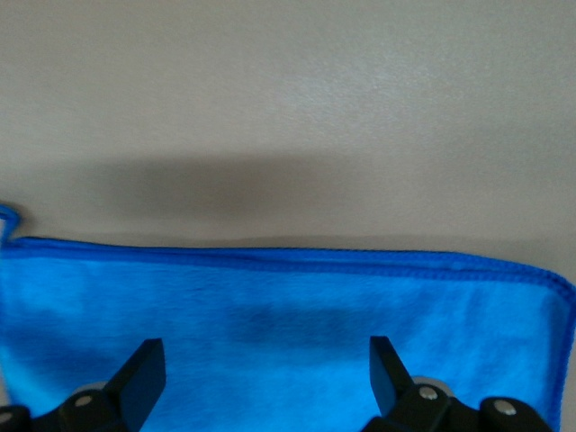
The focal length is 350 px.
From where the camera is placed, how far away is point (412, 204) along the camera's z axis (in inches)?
6.66

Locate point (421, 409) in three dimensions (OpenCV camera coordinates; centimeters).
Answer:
(3.7, 5.4, 9.7)

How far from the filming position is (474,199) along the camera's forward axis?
16.8 centimetres

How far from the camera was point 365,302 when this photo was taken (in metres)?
0.178

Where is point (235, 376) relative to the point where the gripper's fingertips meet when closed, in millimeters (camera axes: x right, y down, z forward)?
(-19, 27, 25)

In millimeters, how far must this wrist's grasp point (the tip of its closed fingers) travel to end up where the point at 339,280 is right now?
47

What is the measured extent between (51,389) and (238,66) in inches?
7.74

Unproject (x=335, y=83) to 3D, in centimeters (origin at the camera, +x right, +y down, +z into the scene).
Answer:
(2.0, -6.0, 15.6)

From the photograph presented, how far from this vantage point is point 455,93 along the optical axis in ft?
0.515

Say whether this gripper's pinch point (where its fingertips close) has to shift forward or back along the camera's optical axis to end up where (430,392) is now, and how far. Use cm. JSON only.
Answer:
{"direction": "back", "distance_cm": 6.1}

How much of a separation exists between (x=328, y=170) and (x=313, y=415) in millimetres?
136

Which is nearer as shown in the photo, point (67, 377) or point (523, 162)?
point (523, 162)

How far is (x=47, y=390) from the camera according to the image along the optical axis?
0.617 ft

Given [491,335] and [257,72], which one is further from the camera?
[491,335]

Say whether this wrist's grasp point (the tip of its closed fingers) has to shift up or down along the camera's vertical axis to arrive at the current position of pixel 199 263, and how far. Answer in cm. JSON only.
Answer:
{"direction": "up", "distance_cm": 3.7}

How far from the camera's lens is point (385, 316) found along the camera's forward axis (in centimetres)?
17.9

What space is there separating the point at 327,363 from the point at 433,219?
9.4cm

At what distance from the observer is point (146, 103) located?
0.519ft

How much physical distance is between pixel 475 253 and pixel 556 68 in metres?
0.091

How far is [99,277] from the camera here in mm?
178

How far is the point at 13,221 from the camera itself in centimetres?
17.0

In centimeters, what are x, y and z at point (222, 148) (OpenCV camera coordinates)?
(-3.2, -3.2, 16.3)

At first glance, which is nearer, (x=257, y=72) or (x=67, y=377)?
(x=257, y=72)

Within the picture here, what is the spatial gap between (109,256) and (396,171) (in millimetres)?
149

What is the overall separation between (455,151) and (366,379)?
12.7 cm
